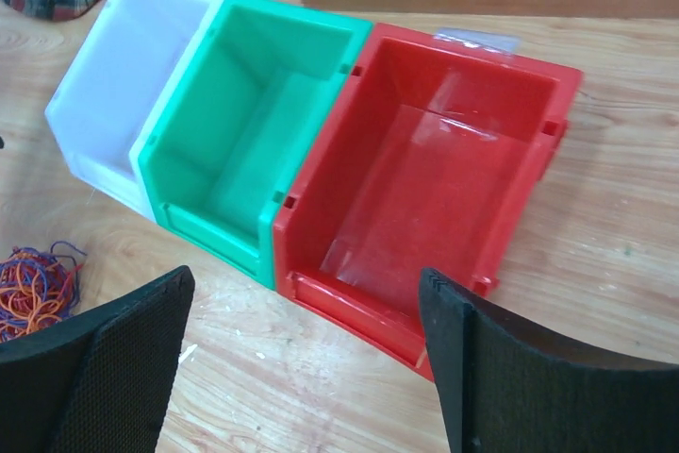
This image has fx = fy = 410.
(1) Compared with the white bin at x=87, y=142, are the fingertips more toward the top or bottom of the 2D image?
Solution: The fingertips are closer to the bottom edge than the white bin at x=87, y=142.
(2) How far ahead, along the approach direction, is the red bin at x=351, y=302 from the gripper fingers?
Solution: 4.2 cm more.
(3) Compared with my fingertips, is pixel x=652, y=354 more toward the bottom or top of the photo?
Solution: Pixel x=652, y=354 is nearer the bottom of the photo than the fingertips.
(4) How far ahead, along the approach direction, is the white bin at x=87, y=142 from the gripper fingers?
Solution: 21.1 cm more.
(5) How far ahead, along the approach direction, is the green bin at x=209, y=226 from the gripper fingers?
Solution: 10.6 cm more.
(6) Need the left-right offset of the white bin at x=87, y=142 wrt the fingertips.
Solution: 20.8 cm left, roughly.
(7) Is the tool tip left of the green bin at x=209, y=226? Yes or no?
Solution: no
